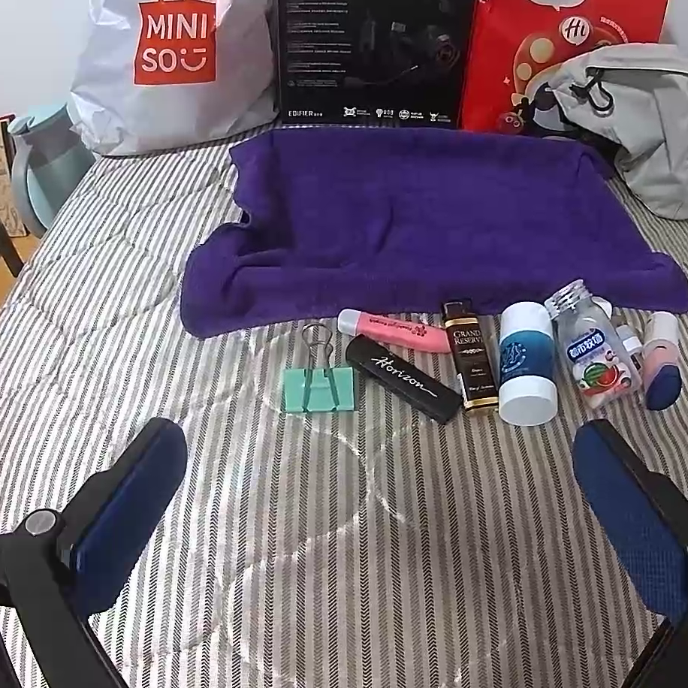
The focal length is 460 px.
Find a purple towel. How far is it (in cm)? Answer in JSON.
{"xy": [386, 221], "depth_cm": 38.4}
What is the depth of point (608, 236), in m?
0.387
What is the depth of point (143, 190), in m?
0.423
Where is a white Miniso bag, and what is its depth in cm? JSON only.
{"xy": [173, 68], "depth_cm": 38.4}
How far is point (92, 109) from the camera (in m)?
0.417
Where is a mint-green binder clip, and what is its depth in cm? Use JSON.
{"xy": [311, 390], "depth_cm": 26.9}
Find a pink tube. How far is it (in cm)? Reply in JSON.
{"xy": [419, 336], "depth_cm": 30.1}
